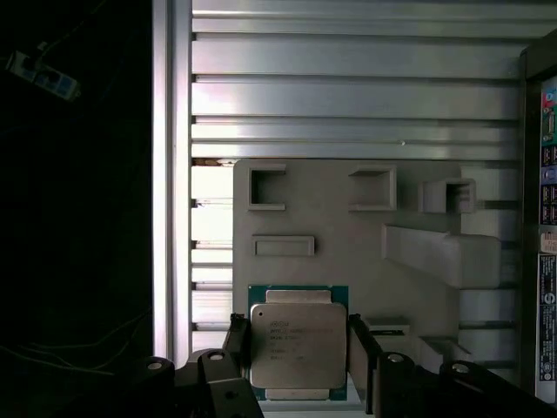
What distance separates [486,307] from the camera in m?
0.34

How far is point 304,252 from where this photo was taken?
314 millimetres

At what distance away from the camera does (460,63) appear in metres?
0.33

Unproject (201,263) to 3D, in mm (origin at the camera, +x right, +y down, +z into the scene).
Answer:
(-72, 46, 331)

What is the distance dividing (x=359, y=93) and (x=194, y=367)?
0.29 meters

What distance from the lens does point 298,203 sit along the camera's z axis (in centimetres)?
32.3

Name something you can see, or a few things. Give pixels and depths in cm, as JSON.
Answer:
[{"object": "cpu", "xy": [299, 343], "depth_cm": 14.9}]

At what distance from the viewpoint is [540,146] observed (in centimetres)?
31.4

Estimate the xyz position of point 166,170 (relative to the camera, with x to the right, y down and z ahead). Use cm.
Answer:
(-10.4, -4.3, 32.6)

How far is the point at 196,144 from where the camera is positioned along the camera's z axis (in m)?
0.33

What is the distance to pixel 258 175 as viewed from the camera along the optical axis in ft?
1.05

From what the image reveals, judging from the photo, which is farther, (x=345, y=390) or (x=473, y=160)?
(x=473, y=160)

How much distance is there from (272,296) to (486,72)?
1.052ft

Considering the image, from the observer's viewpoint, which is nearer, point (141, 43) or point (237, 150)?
point (237, 150)

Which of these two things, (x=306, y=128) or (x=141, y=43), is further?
(x=141, y=43)

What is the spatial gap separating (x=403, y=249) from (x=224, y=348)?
19.5cm

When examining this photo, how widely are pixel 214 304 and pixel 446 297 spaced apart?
223 mm

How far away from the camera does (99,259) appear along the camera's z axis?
1.15m
